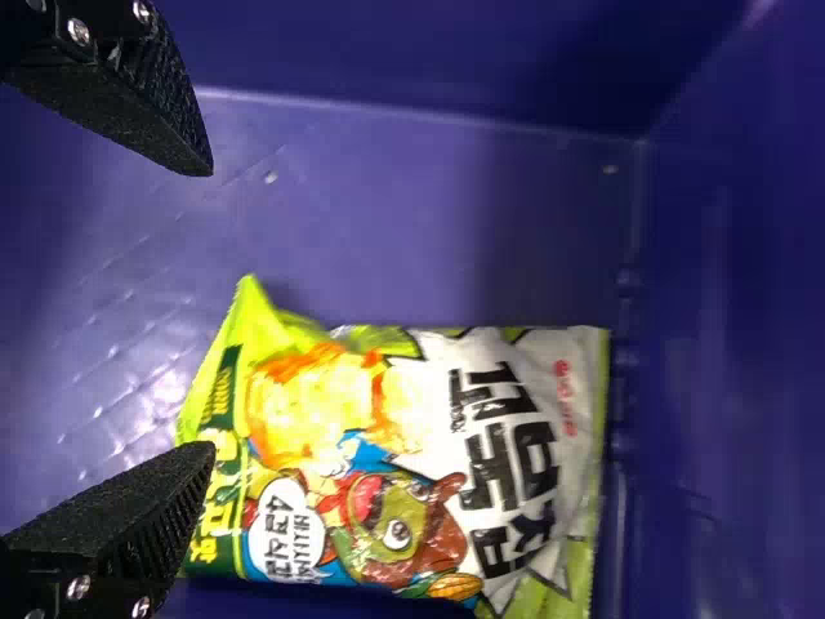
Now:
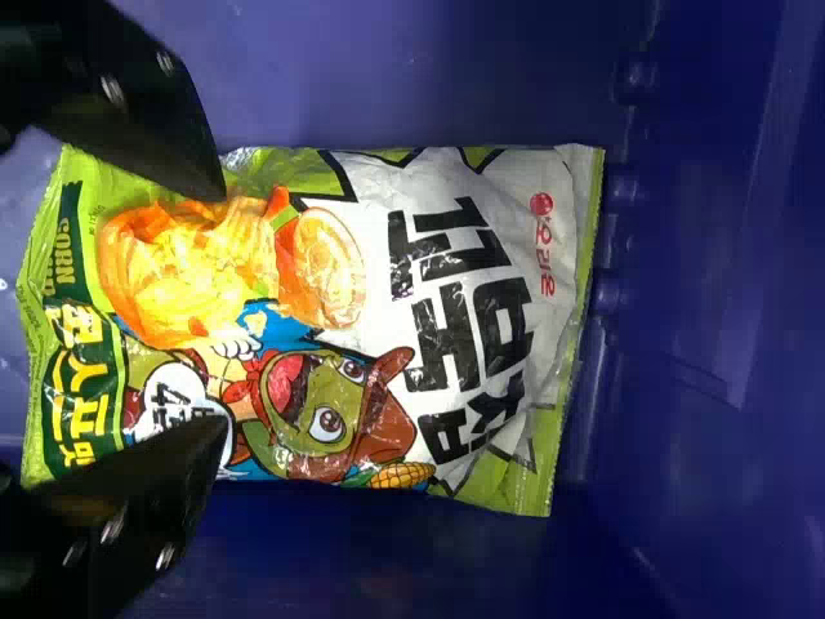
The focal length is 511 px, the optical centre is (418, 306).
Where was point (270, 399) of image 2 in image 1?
[353, 510]
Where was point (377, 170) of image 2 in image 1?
[439, 342]
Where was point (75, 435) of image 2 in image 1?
[204, 533]
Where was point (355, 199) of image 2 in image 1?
[425, 359]
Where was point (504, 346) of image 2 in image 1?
[537, 475]
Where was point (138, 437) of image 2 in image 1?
[251, 538]
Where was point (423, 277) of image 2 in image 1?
[474, 418]
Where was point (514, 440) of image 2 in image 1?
[551, 566]
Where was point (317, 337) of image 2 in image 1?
[393, 461]
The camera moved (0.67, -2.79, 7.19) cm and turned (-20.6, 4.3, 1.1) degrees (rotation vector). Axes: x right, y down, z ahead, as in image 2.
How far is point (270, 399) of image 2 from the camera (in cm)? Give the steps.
Same point in image 1: (353, 510)
Lens distortion: small
With the camera's turn undone = (353, 510) rotated by (20.6, -4.3, -1.1) degrees = (321, 319)
Parallax in y = 319 − 399 = -80 px
Pixels from centre = 319 − 306 = 13 px
Depth = (focal length × move down − pixels from centre × move ahead) / parallax = (511 × (-2.79) − 13 × 7.19) / (-80) = (-1425.69 − 93.47) / (-80) = -1519.16 / (-80) = 19.0 cm
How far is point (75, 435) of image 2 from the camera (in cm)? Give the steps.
Same point in image 1: (204, 533)
Lens distortion: small
With the camera's turn undone = (204, 533) rotated by (20.6, -4.3, -1.1) degrees = (181, 344)
Parallax in x = 181 − 75 = 106 px
Pixels from centre = 181 − 418 = -237 px
Depth = (focal length × move right − pixels from centre × move ahead) / parallax = (511 × 0.67 − (-237) × 7.19) / 106 = (342.37 − (-1704.03)) / 106 = 2046.4 / 106 = 19.3 cm
